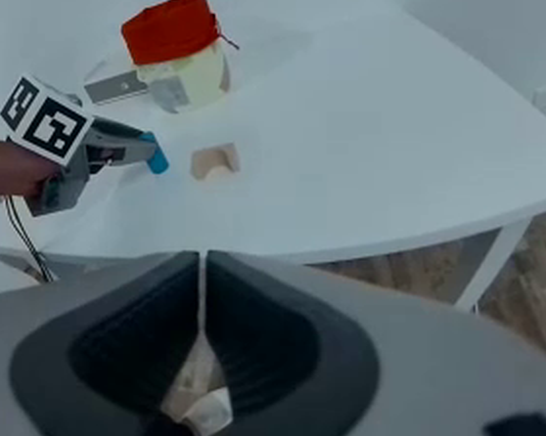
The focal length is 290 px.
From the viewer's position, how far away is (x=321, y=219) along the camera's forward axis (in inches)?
12.41

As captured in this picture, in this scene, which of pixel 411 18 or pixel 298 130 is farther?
pixel 411 18

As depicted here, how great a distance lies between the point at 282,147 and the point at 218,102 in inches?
7.85

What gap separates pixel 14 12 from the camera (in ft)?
1.670

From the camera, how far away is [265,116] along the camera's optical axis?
1.479ft

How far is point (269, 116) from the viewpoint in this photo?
44.9 centimetres

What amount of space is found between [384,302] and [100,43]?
2.913 feet

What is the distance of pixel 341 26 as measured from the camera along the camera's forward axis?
0.614 m

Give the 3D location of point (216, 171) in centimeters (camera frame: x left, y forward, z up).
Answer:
(7.5, 39.2, 6.1)

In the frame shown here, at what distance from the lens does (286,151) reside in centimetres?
39.0

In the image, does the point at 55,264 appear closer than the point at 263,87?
Yes

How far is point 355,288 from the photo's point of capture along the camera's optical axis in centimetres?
9.3

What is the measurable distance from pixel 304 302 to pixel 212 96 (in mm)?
503

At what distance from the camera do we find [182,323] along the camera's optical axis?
0.108 m

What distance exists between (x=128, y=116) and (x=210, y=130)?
0.242 m

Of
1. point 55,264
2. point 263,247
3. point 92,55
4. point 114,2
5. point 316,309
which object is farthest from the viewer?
point 92,55

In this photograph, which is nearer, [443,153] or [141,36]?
[443,153]

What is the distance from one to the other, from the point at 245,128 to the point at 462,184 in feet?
0.984

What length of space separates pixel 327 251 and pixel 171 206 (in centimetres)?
19.7

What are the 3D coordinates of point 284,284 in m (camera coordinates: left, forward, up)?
(-0.004, 0.093, -0.020)

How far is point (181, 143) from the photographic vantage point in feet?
1.483

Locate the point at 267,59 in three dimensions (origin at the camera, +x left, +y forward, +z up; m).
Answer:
(0.002, 0.583, 0.338)

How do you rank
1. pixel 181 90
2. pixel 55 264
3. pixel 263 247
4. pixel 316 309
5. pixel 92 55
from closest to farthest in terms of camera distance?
1. pixel 316 309
2. pixel 263 247
3. pixel 55 264
4. pixel 181 90
5. pixel 92 55
